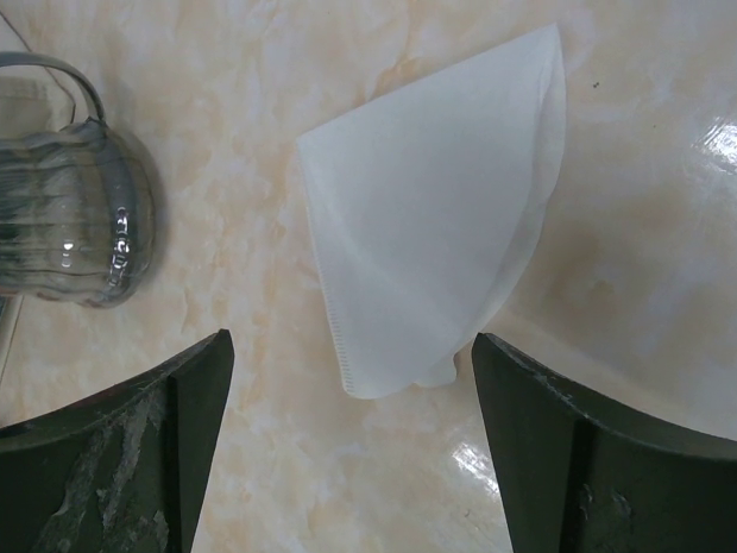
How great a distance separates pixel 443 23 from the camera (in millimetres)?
164

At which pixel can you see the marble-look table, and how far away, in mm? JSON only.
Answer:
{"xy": [650, 63], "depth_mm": 133}

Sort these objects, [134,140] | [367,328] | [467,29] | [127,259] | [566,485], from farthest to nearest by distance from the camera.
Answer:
[134,140]
[127,259]
[367,328]
[467,29]
[566,485]

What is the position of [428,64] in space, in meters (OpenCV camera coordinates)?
(0.022, -0.077, 0.169)

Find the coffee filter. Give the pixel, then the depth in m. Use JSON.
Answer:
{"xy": [443, 218], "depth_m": 0.173}

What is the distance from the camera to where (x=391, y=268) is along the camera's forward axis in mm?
187

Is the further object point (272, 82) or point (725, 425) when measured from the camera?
point (272, 82)

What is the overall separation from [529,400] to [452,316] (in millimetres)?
74

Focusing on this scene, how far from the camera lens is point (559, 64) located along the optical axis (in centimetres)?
14.6

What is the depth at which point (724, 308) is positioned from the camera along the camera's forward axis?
0.129 metres

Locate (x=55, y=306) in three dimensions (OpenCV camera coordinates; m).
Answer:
(-0.245, 0.023, 0.358)

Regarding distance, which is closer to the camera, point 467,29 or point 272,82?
point 467,29

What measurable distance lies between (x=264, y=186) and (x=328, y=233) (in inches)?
1.74

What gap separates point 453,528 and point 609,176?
0.143m

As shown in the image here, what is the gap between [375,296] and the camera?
193 millimetres

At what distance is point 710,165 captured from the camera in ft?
0.418

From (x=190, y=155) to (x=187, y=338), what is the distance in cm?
10.3

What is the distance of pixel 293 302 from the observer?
219 millimetres

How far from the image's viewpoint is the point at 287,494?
0.236m
